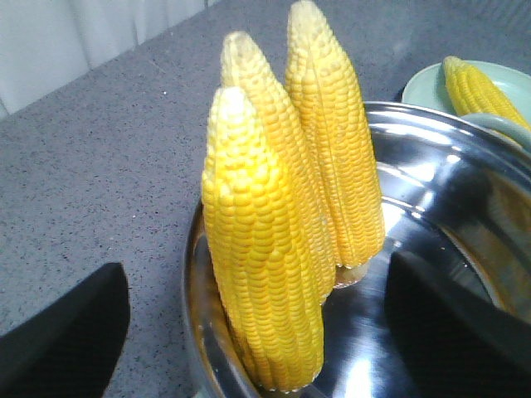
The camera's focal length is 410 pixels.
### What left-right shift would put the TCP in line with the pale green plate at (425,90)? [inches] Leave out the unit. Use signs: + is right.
8

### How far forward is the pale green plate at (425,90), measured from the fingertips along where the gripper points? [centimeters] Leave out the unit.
40

